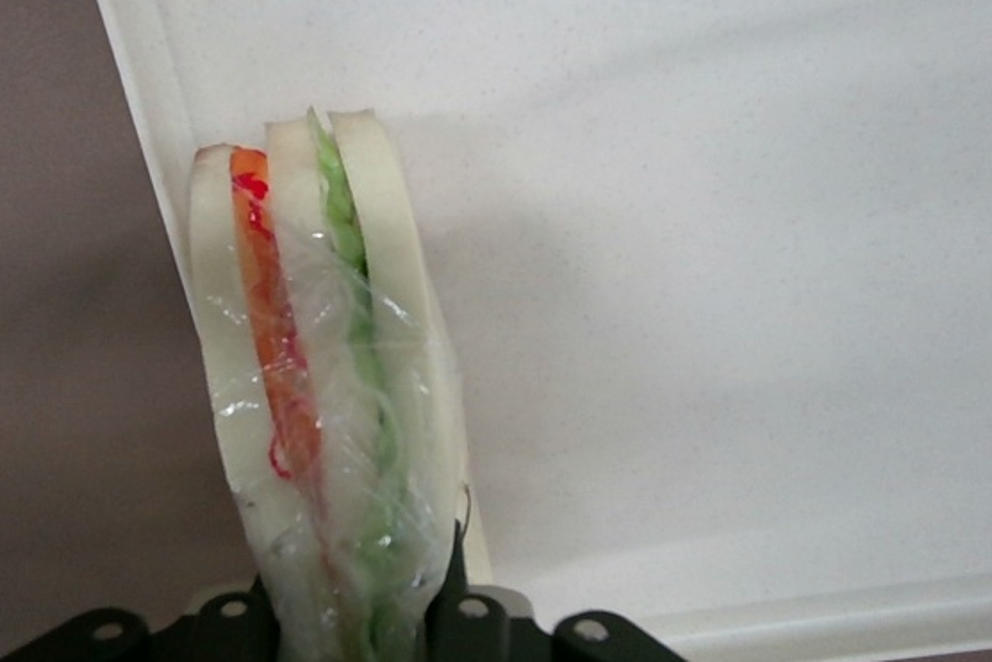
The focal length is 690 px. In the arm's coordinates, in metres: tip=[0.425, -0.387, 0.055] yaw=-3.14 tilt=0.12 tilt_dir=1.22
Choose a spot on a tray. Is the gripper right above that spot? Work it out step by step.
Tray: at (707, 216)
Where the gripper would land: (374, 553)
Offset right in the picture ≈ 0.088 m
Offset up in the picture ≈ 0.073 m
Picture right, in the arm's axes = (cos(yaw), sin(yaw)) = (cos(-3.14), sin(-3.14)) = (-1.000, -0.002)
Picture up, in the arm's axes = (-sin(yaw), cos(yaw)) = (0.002, -1.000)
Move = offset right * picture right + offset up * picture up = 0.088 * (-1.000, -0.002) + 0.073 * (0.002, -1.000) = (-0.088, -0.073) m
Goal = tip + move = (0.425, -0.387) + (-0.088, -0.073) = (0.337, -0.460) m
Length of the move = sqrt((-0.088)^2 + (-0.073)^2) = 0.114 m
Lined up (within 0.02 m)? 0.114 >= 0.02, so no
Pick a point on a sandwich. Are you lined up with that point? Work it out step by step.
Sandwich: at (313, 395)
Where the gripper would land: (374, 553)
Offset right in the picture ≈ -0.006 m
Offset up in the picture ≈ 0.051 m
Picture right, in the arm's axes = (cos(yaw), sin(yaw)) = (cos(-3.14), sin(-3.14)) = (-1.000, -0.002)
Picture up, in the arm's axes = (-sin(yaw), cos(yaw)) = (0.002, -1.000)
Move = offset right * picture right + offset up * picture up = -0.006 * (-1.000, -0.002) + 0.051 * (0.002, -1.000) = (0.006, -0.051) m
Goal = tip + move = (0.425, -0.387) + (0.006, -0.051) = (0.431, -0.438) m
Length of the move = sqrt(0.006^2 + (-0.051)^2) = 0.051 m
Lined up (within 0.02 m)? 0.051 >= 0.02, so no
